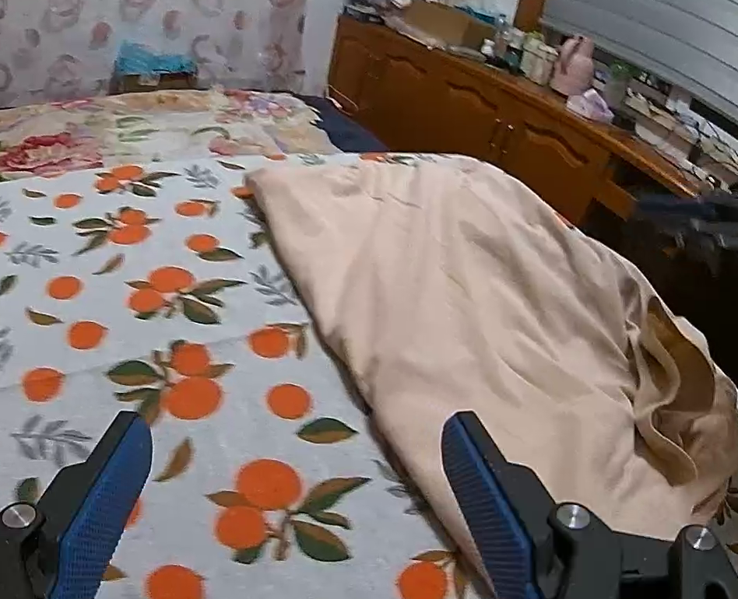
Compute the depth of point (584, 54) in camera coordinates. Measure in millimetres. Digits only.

1402

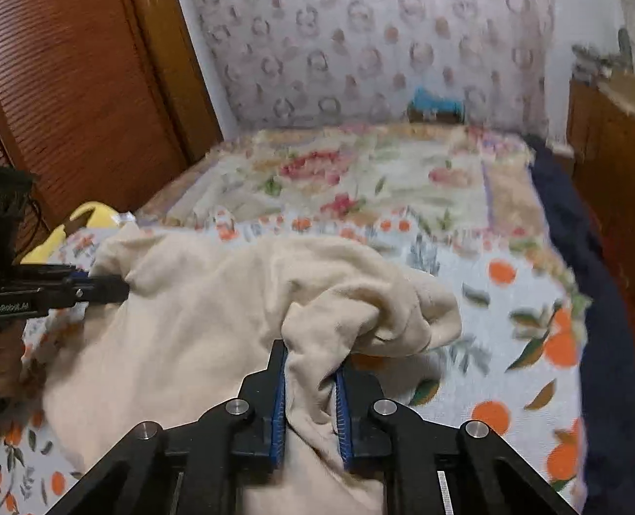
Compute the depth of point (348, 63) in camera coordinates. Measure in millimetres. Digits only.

1594

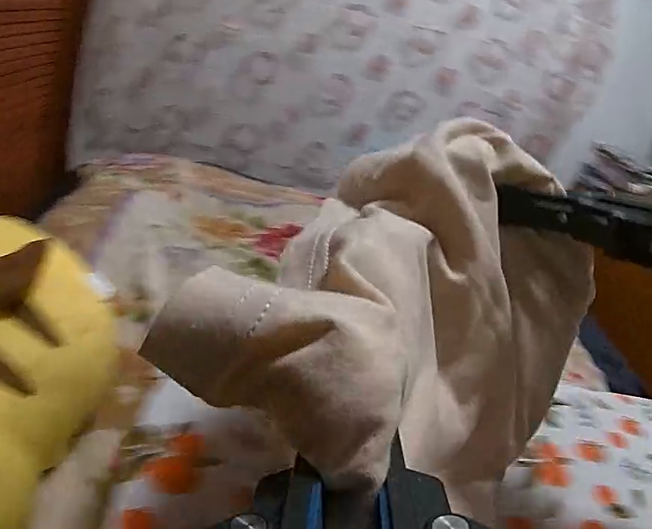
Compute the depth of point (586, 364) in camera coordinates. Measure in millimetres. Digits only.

936

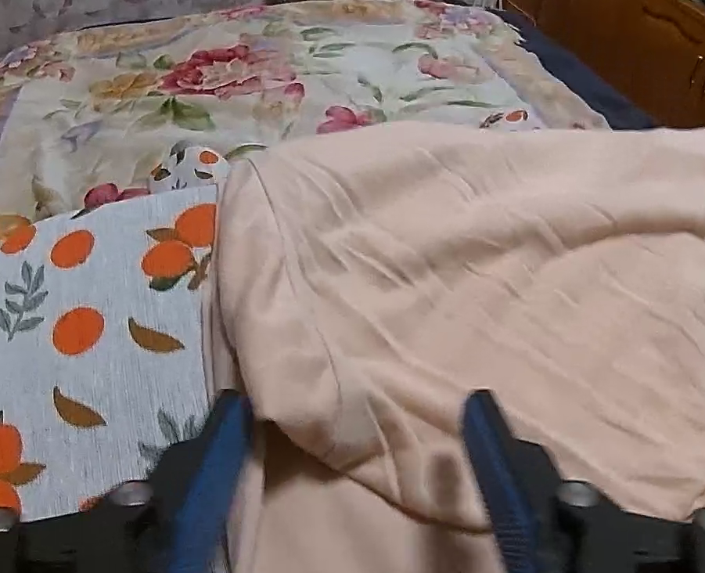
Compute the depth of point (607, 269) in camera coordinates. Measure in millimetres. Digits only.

183

